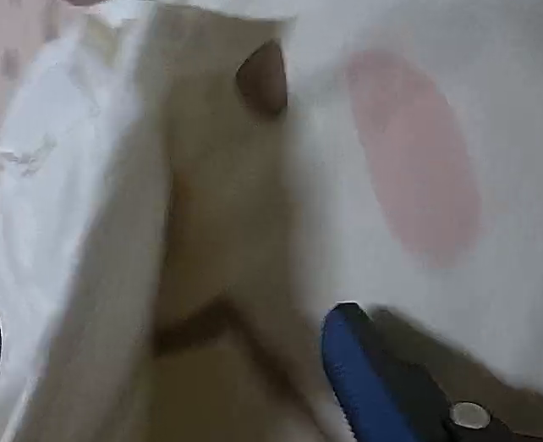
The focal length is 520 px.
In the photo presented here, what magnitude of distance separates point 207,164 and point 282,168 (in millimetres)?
29

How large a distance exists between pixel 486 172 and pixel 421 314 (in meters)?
0.033

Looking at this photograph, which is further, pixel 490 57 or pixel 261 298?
pixel 261 298

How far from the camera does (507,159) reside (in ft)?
0.292

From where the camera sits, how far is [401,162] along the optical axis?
0.351 ft

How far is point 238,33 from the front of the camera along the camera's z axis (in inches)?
5.49

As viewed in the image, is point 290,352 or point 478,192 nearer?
point 478,192

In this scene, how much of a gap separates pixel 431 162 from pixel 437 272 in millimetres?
22

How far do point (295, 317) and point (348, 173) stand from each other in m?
0.041

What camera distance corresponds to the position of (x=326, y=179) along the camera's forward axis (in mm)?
124

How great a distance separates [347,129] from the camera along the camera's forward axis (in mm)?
117

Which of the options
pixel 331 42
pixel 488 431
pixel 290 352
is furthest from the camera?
pixel 290 352

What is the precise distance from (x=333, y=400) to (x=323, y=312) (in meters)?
0.023

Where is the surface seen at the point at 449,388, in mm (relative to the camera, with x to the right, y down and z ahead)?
(39, 35, 103)

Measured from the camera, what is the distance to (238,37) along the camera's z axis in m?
0.140

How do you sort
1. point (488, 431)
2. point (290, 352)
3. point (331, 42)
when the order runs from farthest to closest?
1. point (290, 352)
2. point (331, 42)
3. point (488, 431)

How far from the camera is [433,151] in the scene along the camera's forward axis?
0.101m

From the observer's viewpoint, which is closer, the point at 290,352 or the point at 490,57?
the point at 490,57

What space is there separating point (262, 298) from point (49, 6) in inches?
8.96

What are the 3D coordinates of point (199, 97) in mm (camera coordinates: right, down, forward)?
(-21, -36, 148)

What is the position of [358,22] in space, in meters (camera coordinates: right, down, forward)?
(0.021, -0.044, 0.110)

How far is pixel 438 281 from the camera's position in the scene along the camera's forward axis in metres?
0.103

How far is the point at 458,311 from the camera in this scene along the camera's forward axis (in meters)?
0.100
